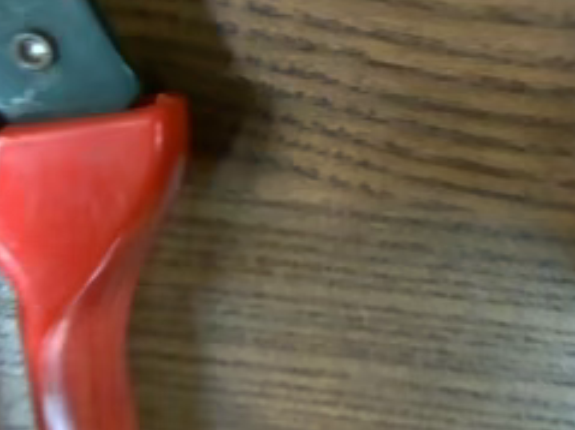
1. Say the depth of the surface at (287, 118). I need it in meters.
~0.099 meters
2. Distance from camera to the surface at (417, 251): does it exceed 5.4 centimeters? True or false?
true
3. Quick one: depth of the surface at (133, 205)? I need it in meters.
~0.092 meters
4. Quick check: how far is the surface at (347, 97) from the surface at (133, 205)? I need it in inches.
~1.1 inches
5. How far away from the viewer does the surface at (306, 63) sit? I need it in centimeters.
~9.6 centimeters
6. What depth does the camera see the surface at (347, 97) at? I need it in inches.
~3.8 inches
